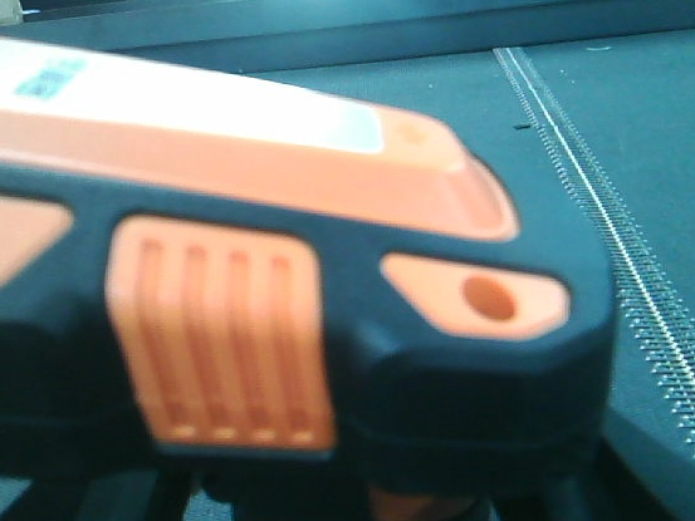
- point (65, 186) distance from lens: 0.058 m
- sensor-to-point (49, 152) distance: 0.060 m
- point (547, 423) z distance from camera: 0.068 m
- point (504, 296) / point (661, 126) distance: 0.453 m
- greater camera distance (point (504, 296), point (661, 126)): Point (661, 126)
- viewer distance to point (295, 448): 0.076 m
- depth reading for point (622, 510): 0.079 m
